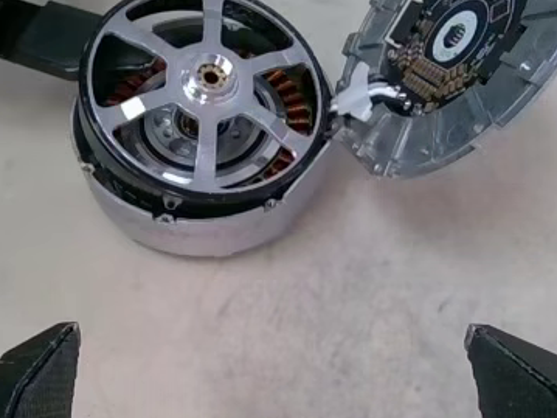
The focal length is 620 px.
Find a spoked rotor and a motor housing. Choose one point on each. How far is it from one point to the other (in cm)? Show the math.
Spoked rotor: at (200, 78), depth: about 20.1 cm
Motor housing: at (191, 226), depth: about 19.8 cm
Gap in the image plane: about 4.9 cm
Depth gap = 20.1 - 19.8 = 0.3 cm
Distance = sqrt(gap in the image plane^2 + depth gap^2) = sqrt(4.9^2 + 0.3^2) = 4.9 cm
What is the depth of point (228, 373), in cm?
19.1
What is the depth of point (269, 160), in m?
0.196
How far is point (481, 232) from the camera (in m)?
0.212
